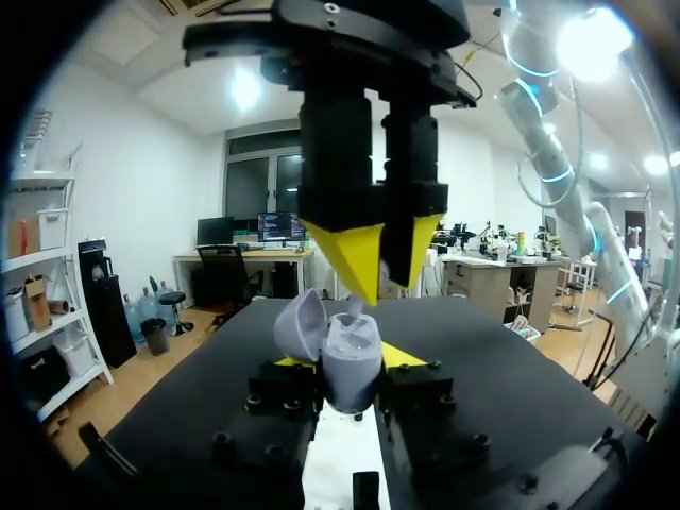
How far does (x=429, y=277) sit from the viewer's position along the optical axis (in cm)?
234.4

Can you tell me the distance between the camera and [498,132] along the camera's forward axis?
237.2cm

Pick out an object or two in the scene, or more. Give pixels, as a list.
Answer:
- small grey earbud (353,306)
- grey earbud case (353,356)

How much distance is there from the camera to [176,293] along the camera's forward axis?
1744 mm

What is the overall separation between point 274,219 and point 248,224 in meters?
0.730

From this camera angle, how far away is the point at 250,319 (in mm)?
516

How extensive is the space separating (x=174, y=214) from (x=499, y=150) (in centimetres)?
445.7

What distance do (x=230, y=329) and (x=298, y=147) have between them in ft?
9.733

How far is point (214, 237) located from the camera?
2.460 m

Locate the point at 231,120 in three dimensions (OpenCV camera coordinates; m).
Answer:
(-1.595, -1.869, 2.260)

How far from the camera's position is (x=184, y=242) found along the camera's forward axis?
228.7cm

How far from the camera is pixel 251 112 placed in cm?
218.7

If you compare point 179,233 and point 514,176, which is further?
point 514,176

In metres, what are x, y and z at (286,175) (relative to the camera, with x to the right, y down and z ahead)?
(-0.884, -1.167, 2.869)

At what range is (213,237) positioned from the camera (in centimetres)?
245.4

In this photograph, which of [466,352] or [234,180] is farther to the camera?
[234,180]

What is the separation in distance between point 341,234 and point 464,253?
1.996m

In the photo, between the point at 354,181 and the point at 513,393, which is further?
the point at 513,393
